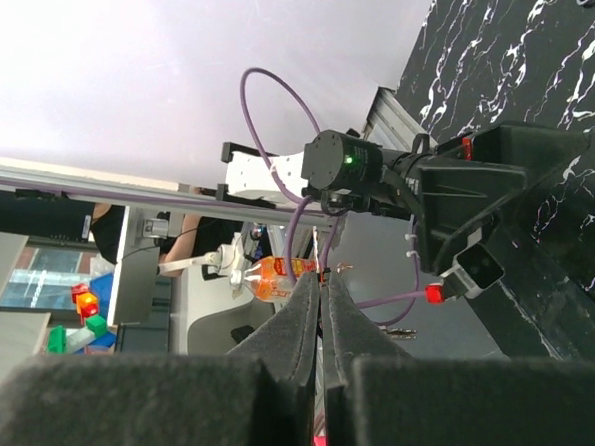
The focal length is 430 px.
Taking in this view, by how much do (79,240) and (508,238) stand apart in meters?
0.870

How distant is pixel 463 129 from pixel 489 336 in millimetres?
279

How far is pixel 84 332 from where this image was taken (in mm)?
2698

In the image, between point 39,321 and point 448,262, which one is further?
point 39,321

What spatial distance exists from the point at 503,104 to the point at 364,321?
51.6 centimetres

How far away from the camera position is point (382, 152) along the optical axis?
421mm

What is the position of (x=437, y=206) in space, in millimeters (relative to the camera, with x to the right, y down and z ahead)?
(112, -13, 338)

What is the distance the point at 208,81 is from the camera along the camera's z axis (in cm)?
76.0

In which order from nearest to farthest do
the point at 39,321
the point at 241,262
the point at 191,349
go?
1. the point at 241,262
2. the point at 191,349
3. the point at 39,321

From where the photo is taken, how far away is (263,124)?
2.719 feet

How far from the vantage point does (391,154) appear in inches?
16.74

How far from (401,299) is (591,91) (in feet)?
1.279

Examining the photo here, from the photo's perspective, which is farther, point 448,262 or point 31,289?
point 31,289

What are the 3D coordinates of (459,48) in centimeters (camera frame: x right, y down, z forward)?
(23.7, -25.5, 61.5)

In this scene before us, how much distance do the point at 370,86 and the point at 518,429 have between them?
850 millimetres

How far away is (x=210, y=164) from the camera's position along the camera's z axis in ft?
2.803

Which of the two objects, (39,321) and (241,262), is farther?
(39,321)

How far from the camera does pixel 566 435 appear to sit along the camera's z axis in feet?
0.094

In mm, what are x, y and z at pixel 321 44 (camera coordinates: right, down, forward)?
(43, -314, 758)

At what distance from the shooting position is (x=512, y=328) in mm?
462

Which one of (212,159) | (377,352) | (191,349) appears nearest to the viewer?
(377,352)

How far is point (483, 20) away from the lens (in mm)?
571

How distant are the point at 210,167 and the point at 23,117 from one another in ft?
1.027
